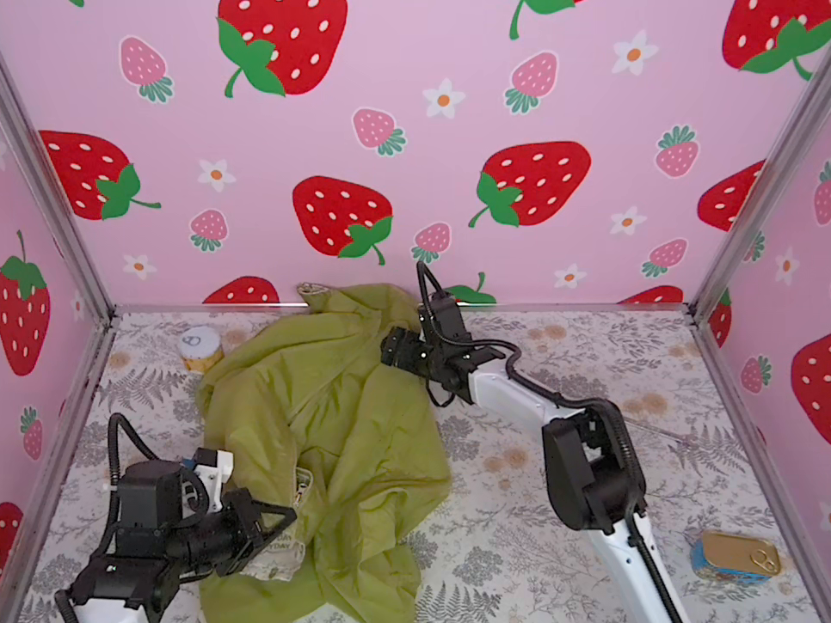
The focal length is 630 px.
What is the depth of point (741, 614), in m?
0.871
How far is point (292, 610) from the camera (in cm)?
84.3
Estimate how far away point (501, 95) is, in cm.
95.3
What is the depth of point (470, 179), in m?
1.062
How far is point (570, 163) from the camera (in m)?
1.047
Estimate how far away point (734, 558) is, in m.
0.880
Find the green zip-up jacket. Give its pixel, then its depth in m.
(321, 406), 1.052 m
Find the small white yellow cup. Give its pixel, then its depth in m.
(199, 347), 1.112 m
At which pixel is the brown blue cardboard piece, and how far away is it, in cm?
(739, 558), 88.0 cm
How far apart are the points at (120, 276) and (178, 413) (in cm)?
31.8
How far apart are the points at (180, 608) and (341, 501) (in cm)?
26.8
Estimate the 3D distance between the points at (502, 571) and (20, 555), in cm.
73.7
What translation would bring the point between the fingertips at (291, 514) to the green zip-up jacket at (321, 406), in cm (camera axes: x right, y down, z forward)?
1.9, -12.2, 24.9
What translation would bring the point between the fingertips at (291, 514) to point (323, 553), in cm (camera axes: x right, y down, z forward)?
3.5, 7.3, 7.7
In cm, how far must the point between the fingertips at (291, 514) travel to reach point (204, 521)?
12.8
